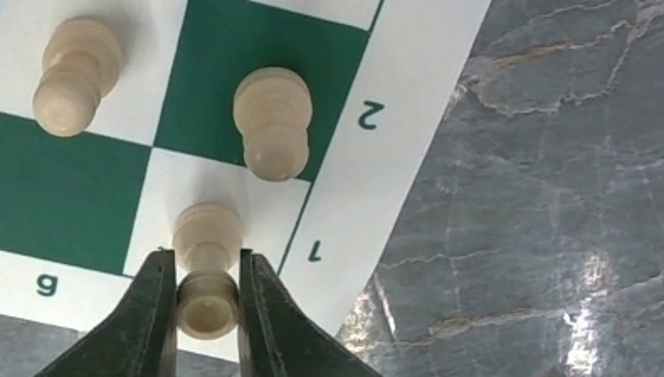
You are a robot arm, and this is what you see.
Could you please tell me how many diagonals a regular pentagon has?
Five diagonals

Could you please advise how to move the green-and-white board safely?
Take everything off it first, then lift it gently and keep it flat.

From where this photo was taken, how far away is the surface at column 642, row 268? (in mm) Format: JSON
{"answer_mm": 191}

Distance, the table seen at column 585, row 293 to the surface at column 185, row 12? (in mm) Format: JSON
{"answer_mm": 122}

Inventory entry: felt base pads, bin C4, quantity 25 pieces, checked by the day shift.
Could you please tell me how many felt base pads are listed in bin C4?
The entry lists 25 felt base pads in bin C4.

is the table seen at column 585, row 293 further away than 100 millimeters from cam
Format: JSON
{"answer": true}

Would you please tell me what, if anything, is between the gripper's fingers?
A cream-coloured chess piece with a hollowed top is between the gripper's fingers.

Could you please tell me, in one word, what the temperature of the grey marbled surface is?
Unknown

